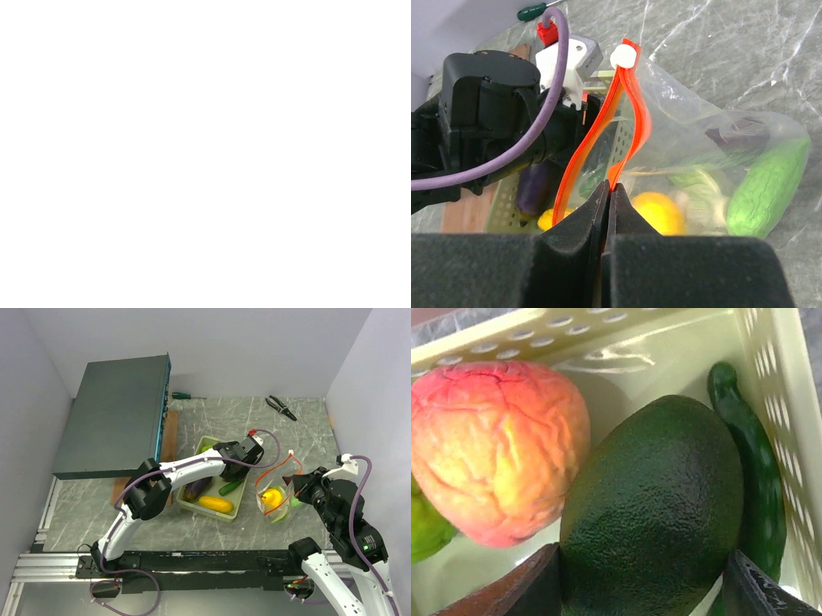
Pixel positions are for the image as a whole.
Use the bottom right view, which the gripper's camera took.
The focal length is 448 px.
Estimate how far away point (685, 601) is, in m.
0.135
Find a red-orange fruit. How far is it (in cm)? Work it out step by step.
Pixel: (492, 450)
Edges: (494, 361), (494, 547)
Span in pixels = 547 - 361 = 186 px
True span: about 6.1 cm
Depth = focal length * true span / span in pixels = 448 * 6.1 / 186 = 14.7 cm
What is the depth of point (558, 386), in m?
0.148
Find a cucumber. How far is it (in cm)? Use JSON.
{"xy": [757, 491], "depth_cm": 16.5}
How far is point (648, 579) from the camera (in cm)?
12.9
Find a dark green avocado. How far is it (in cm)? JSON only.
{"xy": [652, 512], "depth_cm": 12.7}
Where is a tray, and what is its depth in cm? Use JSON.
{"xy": [807, 460], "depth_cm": 10.1}
